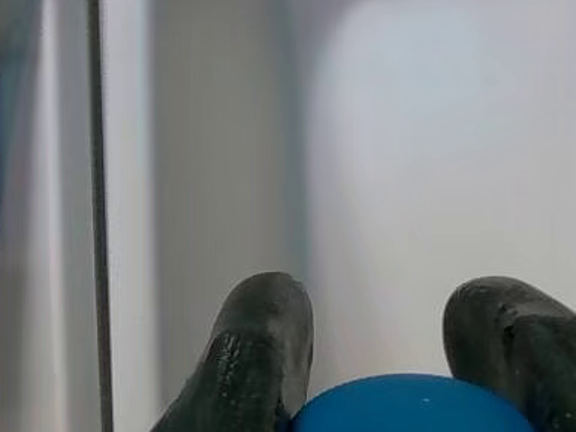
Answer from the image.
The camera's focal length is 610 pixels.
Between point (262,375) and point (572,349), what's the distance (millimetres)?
36 millimetres
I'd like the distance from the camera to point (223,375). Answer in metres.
0.068 metres
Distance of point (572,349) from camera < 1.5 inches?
nope
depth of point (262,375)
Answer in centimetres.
6.8 centimetres
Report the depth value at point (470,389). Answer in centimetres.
6.8 centimetres
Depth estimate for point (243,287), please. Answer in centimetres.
9.7 centimetres
